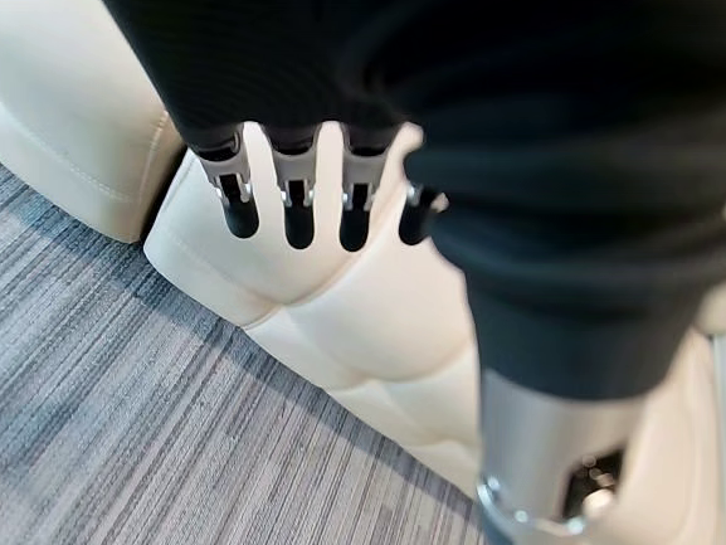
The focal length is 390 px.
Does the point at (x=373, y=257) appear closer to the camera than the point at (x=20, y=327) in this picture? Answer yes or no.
Yes
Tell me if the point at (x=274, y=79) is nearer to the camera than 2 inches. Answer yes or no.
No
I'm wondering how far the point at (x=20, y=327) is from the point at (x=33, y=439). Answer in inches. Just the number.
6.0
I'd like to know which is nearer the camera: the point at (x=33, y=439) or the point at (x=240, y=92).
point at (x=240, y=92)
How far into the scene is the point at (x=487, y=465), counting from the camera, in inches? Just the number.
2.5
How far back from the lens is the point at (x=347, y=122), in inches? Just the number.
3.3
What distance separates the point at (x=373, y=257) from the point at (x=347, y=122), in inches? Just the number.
13.4
